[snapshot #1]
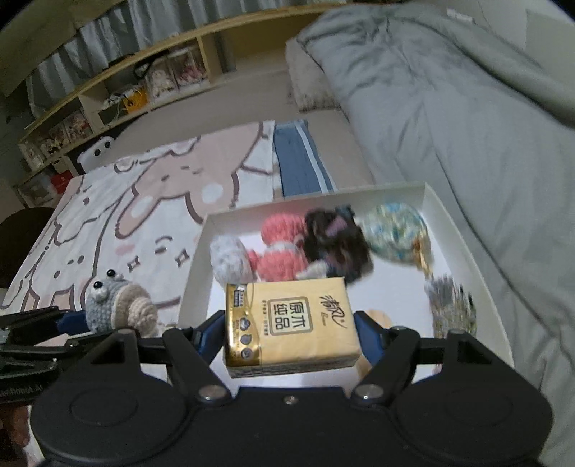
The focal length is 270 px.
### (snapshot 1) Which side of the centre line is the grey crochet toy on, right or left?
Left.

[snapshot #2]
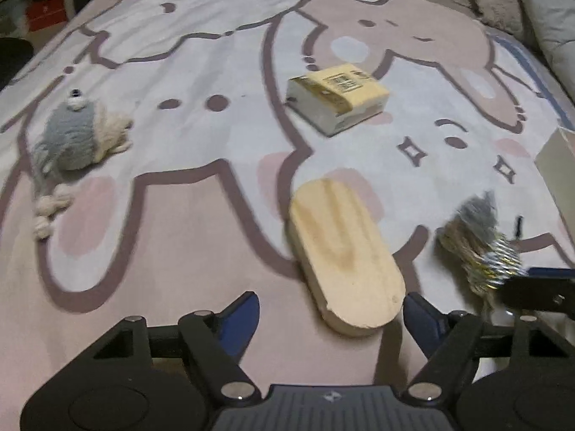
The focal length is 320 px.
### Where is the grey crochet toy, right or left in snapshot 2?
Left.

